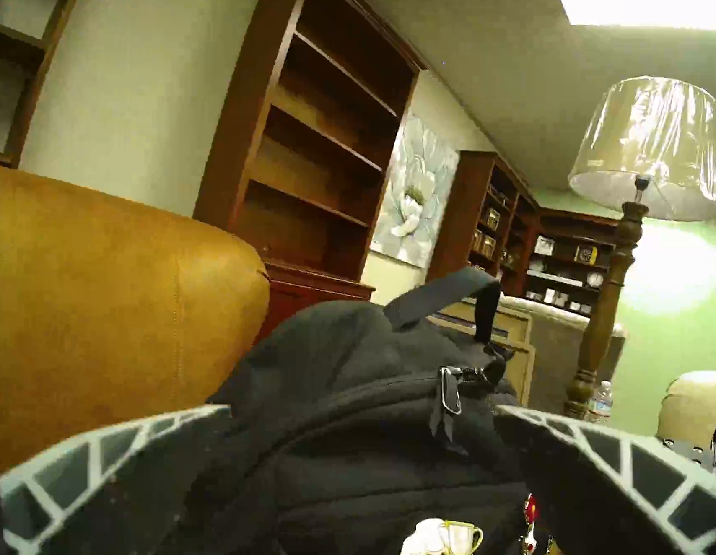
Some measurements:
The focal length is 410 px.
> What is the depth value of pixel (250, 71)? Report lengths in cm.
171.3 centimeters
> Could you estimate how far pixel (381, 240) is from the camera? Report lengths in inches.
112.8 inches
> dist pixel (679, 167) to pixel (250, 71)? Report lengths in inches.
63.2 inches
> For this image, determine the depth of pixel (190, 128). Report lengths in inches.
67.9 inches
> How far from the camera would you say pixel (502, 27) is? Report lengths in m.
2.252 meters
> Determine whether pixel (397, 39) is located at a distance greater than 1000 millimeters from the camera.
yes
